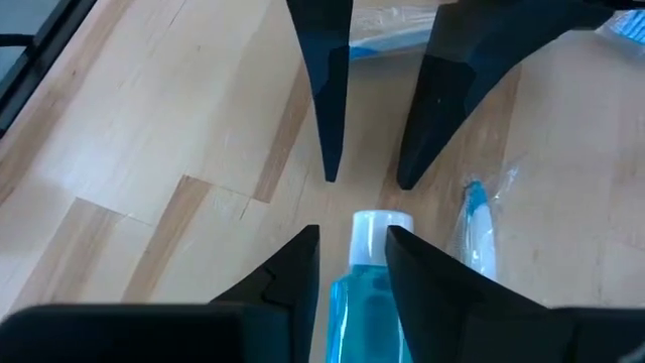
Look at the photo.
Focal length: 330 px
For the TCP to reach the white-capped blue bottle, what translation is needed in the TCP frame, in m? 0.003 to the right, 0.027 down, 0.016 back
